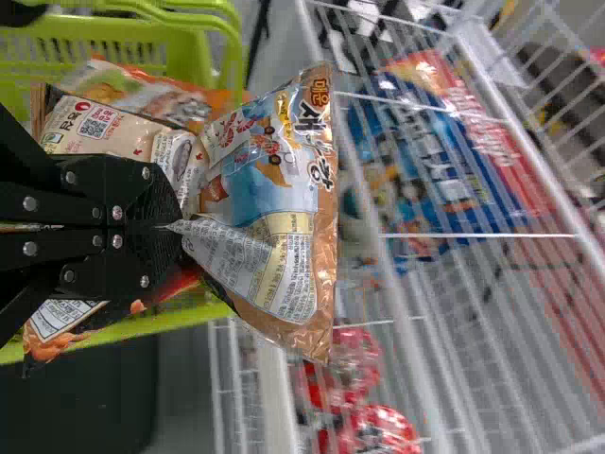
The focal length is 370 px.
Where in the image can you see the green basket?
(194,60)

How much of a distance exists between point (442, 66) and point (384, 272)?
13.90 inches

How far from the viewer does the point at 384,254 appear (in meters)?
0.268

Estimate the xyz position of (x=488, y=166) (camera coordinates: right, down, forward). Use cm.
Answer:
(21.2, -6.8, 43.4)

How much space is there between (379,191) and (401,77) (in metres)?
0.152

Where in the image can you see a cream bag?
[99,132]

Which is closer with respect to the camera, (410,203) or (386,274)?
(386,274)

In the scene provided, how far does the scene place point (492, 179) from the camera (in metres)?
0.428

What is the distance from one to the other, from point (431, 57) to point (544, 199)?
0.232m

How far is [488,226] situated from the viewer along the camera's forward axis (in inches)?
16.15

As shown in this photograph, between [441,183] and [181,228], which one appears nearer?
[181,228]

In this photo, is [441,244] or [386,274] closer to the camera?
[386,274]

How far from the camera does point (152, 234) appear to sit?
159mm

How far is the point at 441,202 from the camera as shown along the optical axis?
42.5cm

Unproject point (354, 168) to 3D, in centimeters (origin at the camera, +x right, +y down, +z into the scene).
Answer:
(4.0, -4.7, 31.4)

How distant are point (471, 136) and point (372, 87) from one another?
5.54 inches

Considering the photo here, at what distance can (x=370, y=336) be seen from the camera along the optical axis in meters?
0.604

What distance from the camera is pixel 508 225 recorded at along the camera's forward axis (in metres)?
0.413

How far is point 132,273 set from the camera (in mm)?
145
